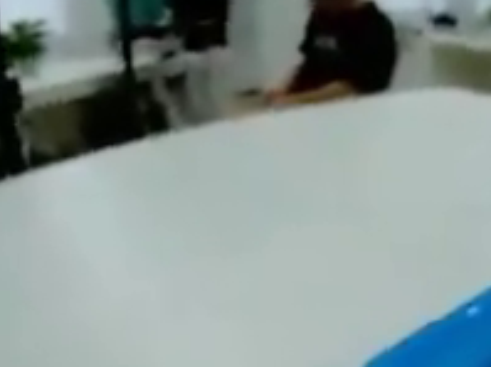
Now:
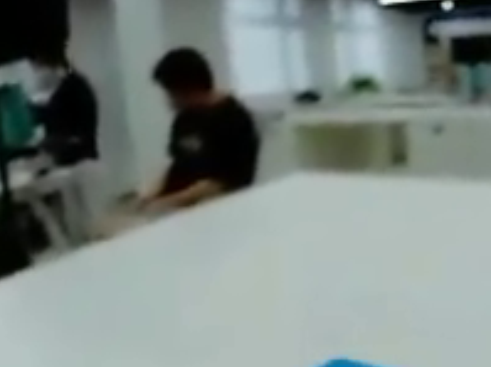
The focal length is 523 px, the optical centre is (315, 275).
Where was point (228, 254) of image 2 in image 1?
[369, 152]
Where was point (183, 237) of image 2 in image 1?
[319, 130]
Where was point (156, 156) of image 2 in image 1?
[287, 53]
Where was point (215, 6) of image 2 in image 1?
out of view
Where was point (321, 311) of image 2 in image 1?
[475, 226]
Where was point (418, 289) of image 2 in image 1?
out of view
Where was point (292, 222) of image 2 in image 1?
[438, 132]
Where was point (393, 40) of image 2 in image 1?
out of view
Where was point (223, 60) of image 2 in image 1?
out of view
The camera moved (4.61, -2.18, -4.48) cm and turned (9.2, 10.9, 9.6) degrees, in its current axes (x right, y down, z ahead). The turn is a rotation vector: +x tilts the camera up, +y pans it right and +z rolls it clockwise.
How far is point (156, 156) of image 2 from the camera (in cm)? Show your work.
Same point in image 1: (287, 53)
Lens distortion: too large to triangulate
Depth by eye ≈ 371.1 cm
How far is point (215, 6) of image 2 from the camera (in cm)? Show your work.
Same point in image 1: out of view, so can't triangulate
Depth by eye ≈ 349.0 cm
